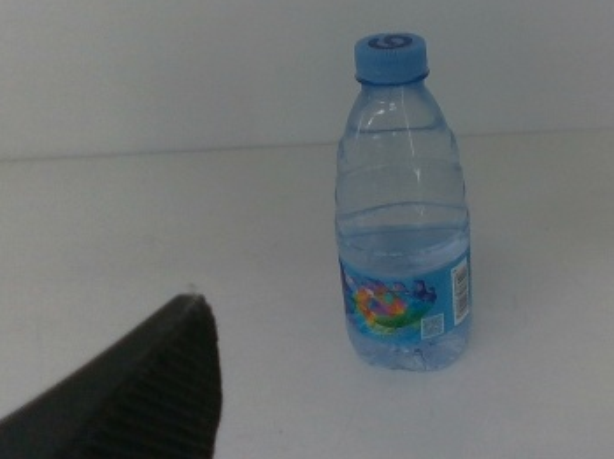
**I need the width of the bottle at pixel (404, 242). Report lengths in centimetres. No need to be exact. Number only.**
6

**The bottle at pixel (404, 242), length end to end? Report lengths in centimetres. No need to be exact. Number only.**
17

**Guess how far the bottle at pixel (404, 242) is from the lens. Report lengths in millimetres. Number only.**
365

